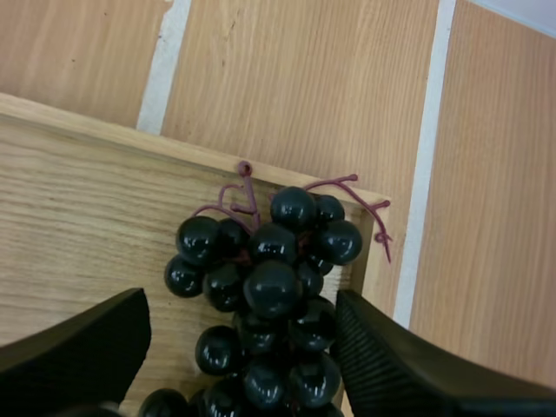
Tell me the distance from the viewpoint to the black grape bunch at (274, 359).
Roughly 0.137 m.

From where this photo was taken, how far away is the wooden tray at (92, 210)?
0.157 m.

